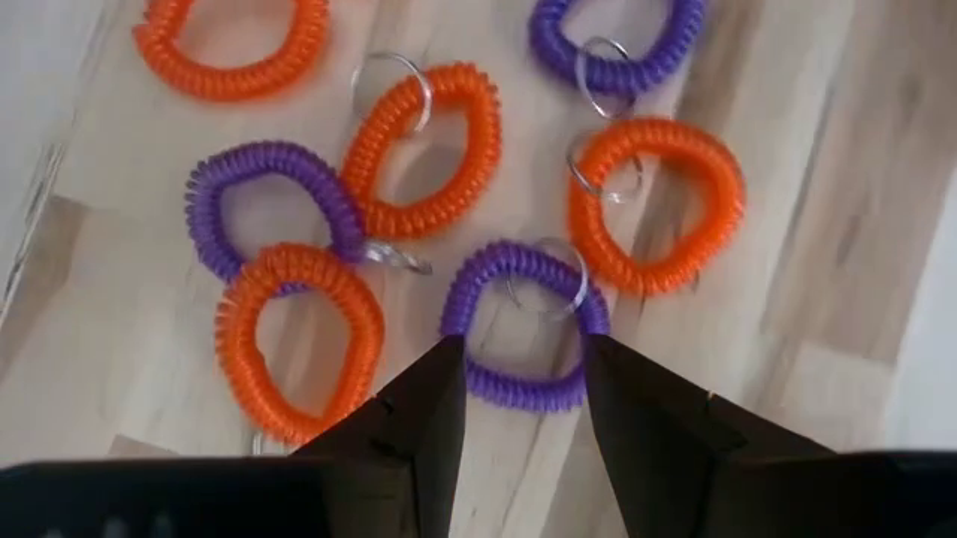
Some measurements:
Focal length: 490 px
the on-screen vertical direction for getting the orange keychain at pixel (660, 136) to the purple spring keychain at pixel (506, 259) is down
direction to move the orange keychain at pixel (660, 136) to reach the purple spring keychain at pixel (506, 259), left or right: left
